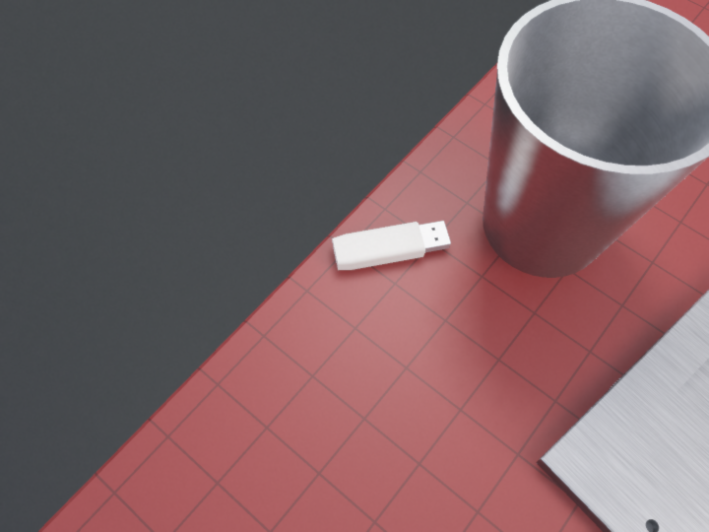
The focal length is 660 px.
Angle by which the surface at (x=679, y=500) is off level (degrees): 0 degrees
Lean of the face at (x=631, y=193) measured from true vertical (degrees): 7 degrees
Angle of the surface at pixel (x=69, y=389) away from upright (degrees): 90 degrees
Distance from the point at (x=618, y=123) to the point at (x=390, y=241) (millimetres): 106 millimeters
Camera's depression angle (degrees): 63 degrees
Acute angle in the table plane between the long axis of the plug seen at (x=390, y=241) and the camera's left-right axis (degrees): 12 degrees
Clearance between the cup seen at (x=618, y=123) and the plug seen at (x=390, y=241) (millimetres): 17 millimeters
